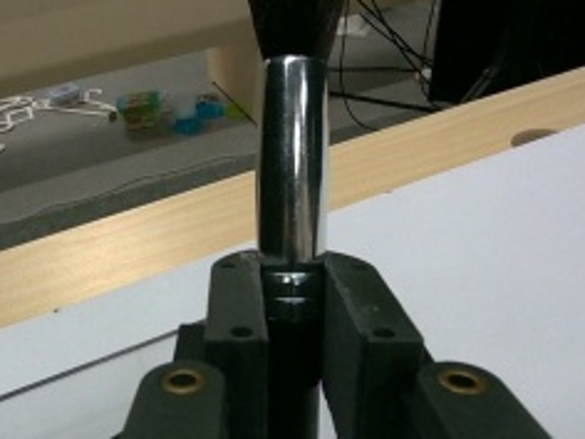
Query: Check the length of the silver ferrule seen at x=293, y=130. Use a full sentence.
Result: The estimated length of the silver ferrule seen at x=293, y=130 is 0.037 metres.
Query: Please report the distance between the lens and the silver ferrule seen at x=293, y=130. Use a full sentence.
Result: The range from the camera to the silver ferrule seen at x=293, y=130 is 0.092 metres.
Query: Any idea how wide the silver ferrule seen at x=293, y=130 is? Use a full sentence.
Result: The true width of the silver ferrule seen at x=293, y=130 is 0.011 metres.
